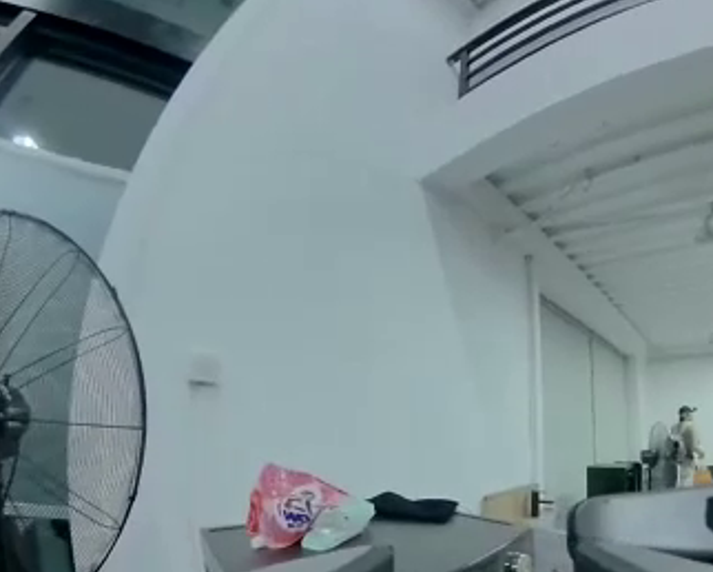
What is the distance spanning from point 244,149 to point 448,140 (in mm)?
1034

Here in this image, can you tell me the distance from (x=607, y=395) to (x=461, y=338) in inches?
120.52

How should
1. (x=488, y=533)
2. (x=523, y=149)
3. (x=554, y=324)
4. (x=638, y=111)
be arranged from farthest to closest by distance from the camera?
(x=554, y=324) > (x=523, y=149) > (x=638, y=111) > (x=488, y=533)

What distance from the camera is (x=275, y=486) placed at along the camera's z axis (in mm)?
664

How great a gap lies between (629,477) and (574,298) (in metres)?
1.838

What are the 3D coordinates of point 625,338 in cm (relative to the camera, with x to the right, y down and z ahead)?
(358.9, 53.8, 351.2)

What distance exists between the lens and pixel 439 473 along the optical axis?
1388mm

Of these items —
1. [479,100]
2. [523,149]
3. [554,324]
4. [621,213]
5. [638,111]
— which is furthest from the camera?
[554,324]

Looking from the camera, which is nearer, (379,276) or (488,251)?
(379,276)

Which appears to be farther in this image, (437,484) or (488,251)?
(488,251)

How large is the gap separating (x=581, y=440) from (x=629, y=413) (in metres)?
1.791

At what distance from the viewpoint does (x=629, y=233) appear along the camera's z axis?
6.902 ft

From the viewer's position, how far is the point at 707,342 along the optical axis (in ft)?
9.567

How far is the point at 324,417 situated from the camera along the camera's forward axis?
3.956 feet

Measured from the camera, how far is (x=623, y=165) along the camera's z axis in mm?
1631

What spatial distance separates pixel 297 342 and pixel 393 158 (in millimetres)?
1091

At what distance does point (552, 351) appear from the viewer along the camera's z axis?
2610mm

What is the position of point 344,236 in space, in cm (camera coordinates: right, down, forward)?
(-5.3, -21.0, 149.9)

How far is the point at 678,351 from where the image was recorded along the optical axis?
3.341m

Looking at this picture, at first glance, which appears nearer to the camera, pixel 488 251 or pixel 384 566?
pixel 384 566

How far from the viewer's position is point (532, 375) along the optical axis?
6.755 ft

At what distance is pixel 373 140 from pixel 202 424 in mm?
1458

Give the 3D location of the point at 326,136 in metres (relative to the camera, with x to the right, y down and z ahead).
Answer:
(-0.157, -0.673, 1.587)
